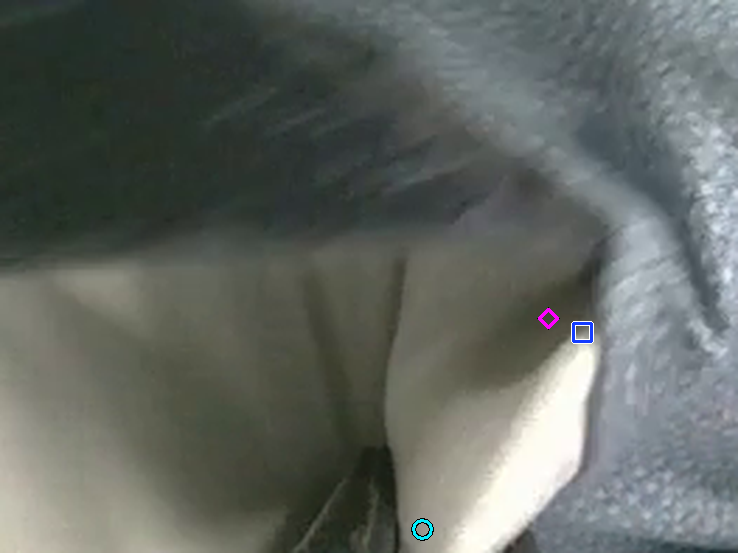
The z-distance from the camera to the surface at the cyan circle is 11.4 centimeters.
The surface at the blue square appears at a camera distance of 11.7 centimeters.
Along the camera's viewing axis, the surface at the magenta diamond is 11.9 centimeters out.
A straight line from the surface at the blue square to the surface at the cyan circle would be 2.4 centimeters long.
